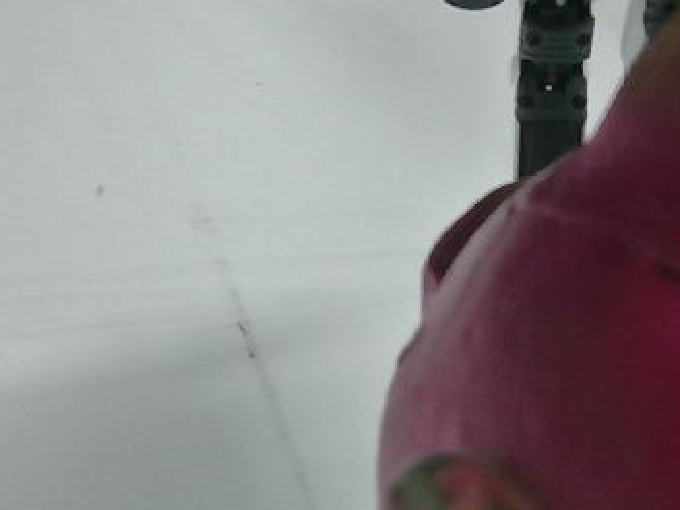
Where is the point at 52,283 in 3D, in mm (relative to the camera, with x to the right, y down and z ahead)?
(-119, 12, 421)

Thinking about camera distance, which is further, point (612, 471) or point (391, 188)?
point (391, 188)

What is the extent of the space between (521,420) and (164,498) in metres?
0.318

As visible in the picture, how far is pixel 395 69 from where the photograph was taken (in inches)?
24.79

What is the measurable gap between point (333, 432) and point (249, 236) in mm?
110

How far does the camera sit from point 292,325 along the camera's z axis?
1.515ft

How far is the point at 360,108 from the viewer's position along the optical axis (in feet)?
1.928

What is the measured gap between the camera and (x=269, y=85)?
1.843 feet

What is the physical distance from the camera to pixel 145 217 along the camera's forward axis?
1.519 feet

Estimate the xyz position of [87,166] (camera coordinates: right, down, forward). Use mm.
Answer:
(-118, -42, 467)

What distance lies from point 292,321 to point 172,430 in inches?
3.33

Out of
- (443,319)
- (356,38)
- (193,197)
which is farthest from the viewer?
(356,38)

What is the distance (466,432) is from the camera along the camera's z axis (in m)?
0.093

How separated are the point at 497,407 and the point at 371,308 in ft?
1.315

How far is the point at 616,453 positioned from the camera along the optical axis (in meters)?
0.081

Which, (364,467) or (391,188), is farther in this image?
(391,188)

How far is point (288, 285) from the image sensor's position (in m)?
0.476

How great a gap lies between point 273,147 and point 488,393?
0.449 meters

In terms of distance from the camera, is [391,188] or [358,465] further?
[391,188]

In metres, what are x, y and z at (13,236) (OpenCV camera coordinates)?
(-0.138, -0.009, 0.427)

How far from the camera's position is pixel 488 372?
0.091m

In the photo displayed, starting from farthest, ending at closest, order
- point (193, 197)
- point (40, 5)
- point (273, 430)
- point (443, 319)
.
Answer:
point (40, 5) → point (193, 197) → point (273, 430) → point (443, 319)
